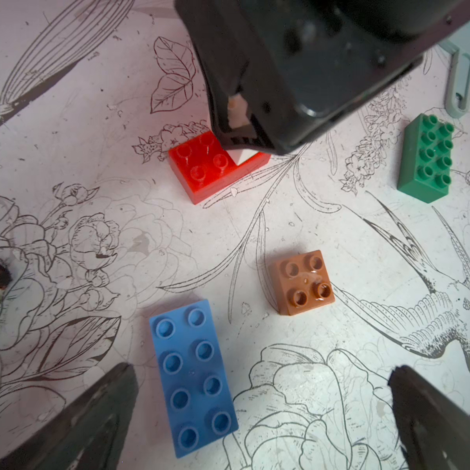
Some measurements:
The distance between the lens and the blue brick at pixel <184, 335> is 143 millimeters.
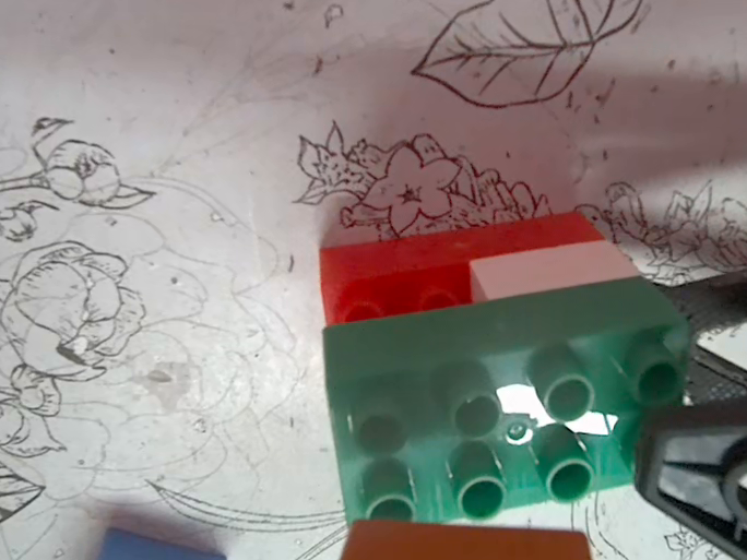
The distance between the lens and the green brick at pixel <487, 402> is 123 millimeters.
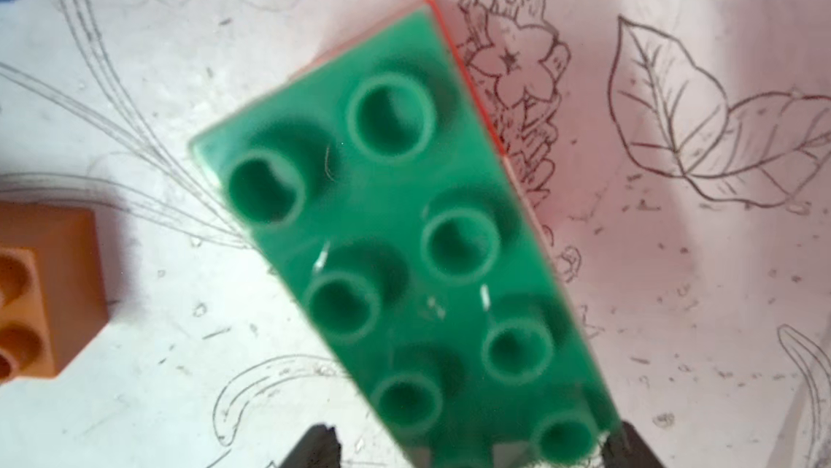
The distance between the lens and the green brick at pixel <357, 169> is 55 millimeters.
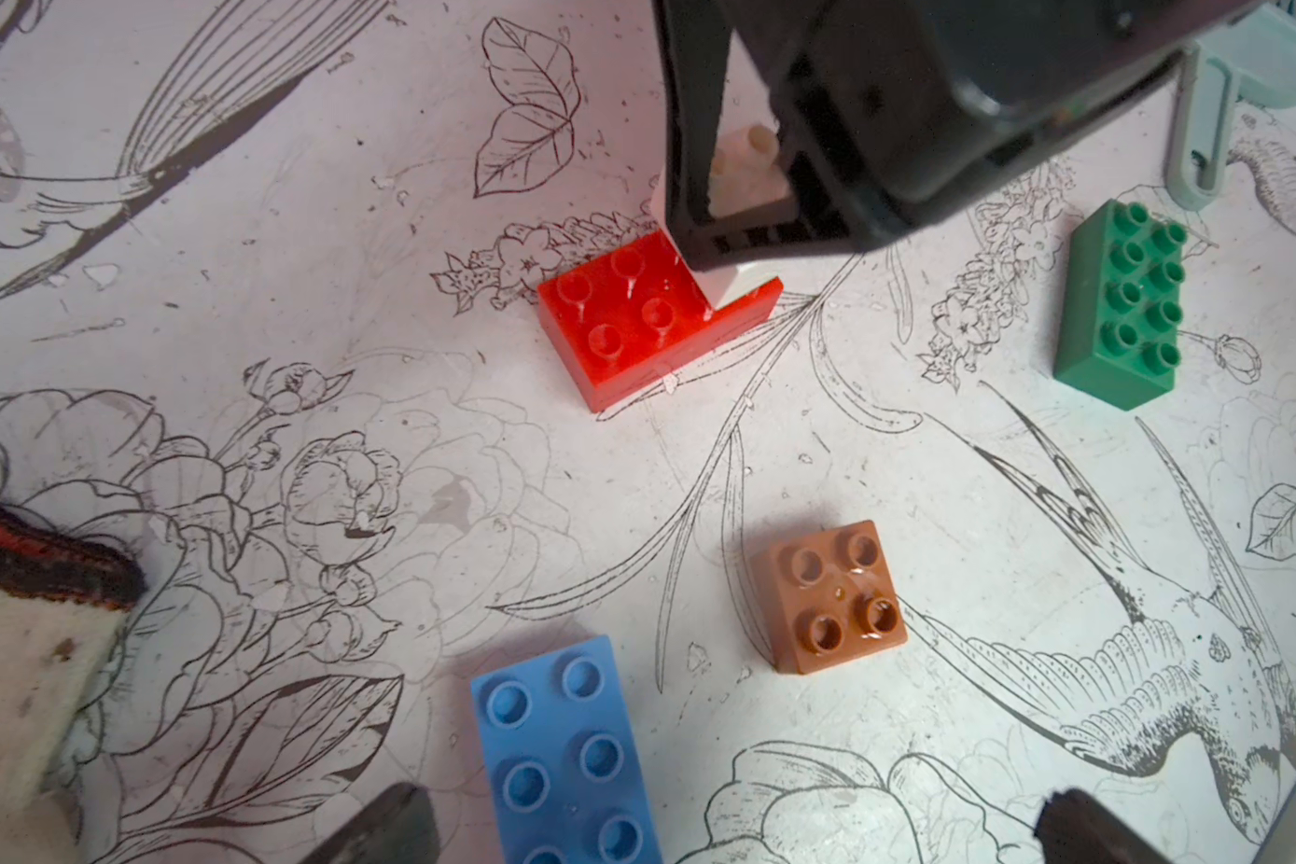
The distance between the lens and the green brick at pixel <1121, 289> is 218 millimeters.
